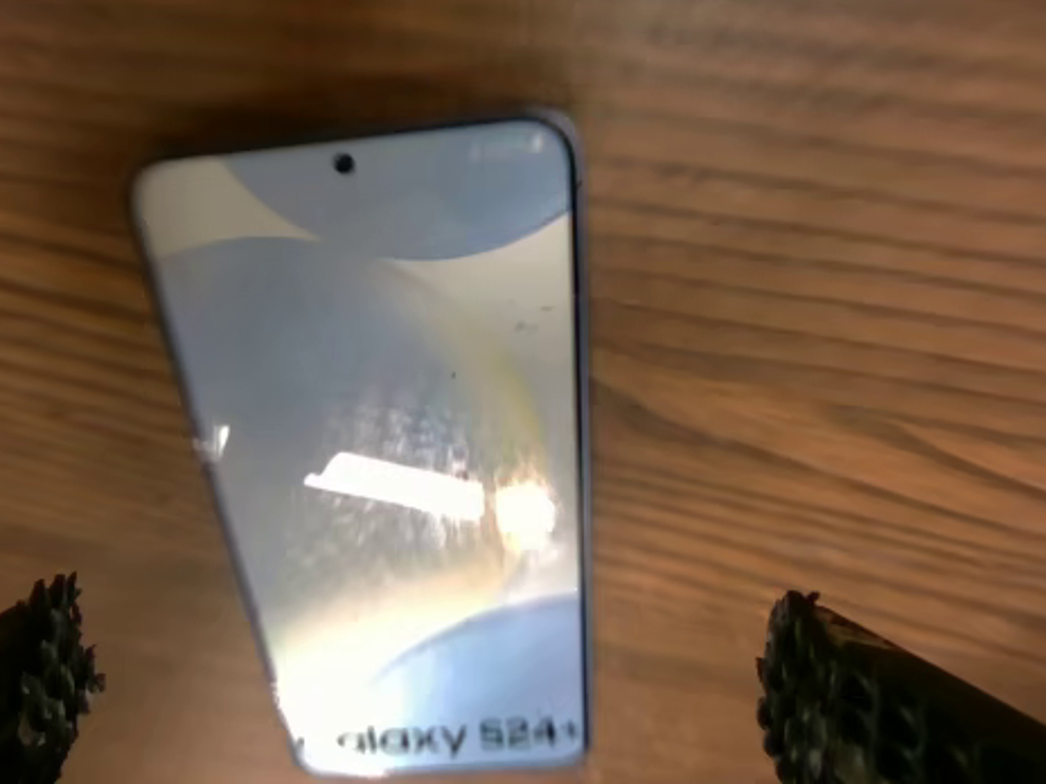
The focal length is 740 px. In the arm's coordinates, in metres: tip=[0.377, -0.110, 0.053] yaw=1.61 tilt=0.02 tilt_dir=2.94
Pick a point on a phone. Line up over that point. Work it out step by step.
Phone: at (364, 262)
Spot straight below the gripper: (426, 456)
Gap right in the image ≈ -0.012 m
Gap up in the image ≈ 0.037 m
Image right, in the arm's axes = (cos(yaw), sin(yaw)) = (cos(1.61), sin(1.61)) = (-0.039, 0.999)
Image up, in the arm's axes = (-sin(yaw), cos(yaw)) = (-0.999, -0.039)
Move = gap right × image right + gap up × image up = -0.012 × (-0.039, 0.999) + 0.037 × (-0.999, -0.039) = (-0.036, -0.013) m
Goal = tip + move = (0.377, -0.110) + (-0.036, -0.013) = (0.341, -0.123) m
Distance to move = √((-0.036)² + (-0.013)²) = 0.038 m
Already lined up (within 0.02 m)? 0.038 ≥ 0.02, so no
